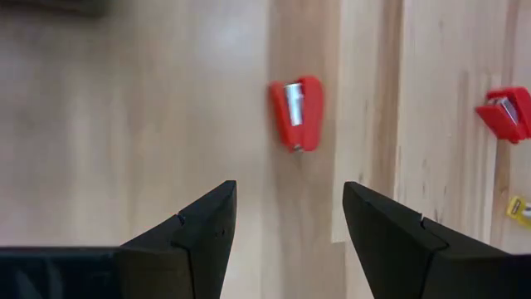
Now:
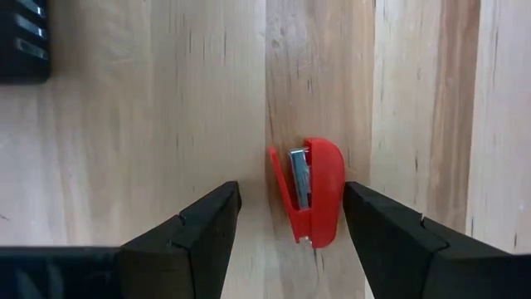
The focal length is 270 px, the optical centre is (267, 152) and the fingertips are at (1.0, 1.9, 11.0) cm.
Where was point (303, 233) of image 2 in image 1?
[295, 142]
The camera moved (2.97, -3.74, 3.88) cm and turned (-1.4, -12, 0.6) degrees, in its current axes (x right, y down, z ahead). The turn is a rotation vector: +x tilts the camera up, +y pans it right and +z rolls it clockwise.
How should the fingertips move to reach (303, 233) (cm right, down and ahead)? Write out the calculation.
In image 1: (295, 142)
Lens distortion: small
Corrected for the turn = (295, 142) rotated by (1.4, 12, -0.6) degrees = (354, 134)
Parallax in y = 134 - 233 = -99 px
Pixels from centre = 134 - 152 = -18 px
Depth = (focal length * move down - pixels from centre * move ahead) / parallax = (270 * (-3.74) - (-18) * 3.88) / (-99) = (-1009.8 - (-69.84)) / (-99) = -939.96 / (-99) = 9.5 cm
Right of the camera = (x - centre x) * depth / focal length = (303 - 267) * 9.5 / 270 = 1.3 cm
Down from the camera = (y - centre y) * depth / focal length = (233 - 152) * 9.5 / 270 = 2.9 cm
Offset = (right, down, depth) - fingertips = (1.3, 2.9, 9.5) - (1.0, 1.9, 11.0) = (0.3, 1.0, -1.5) cm
Would the fingertips close on that exact spot? yes
